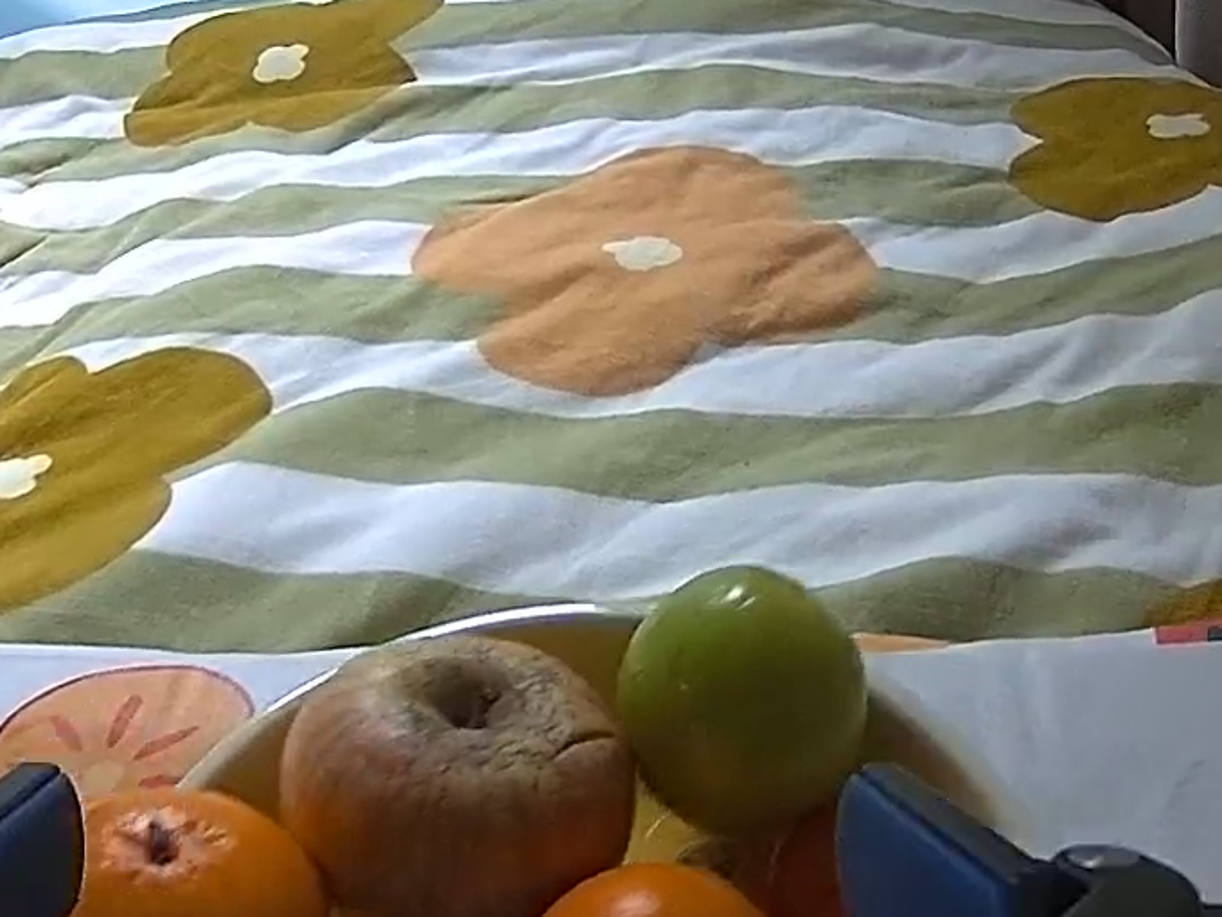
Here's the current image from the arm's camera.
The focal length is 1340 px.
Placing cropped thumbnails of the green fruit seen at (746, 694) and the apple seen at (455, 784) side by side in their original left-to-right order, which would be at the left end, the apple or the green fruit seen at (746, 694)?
the apple
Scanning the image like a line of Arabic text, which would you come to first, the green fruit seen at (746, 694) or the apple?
the green fruit
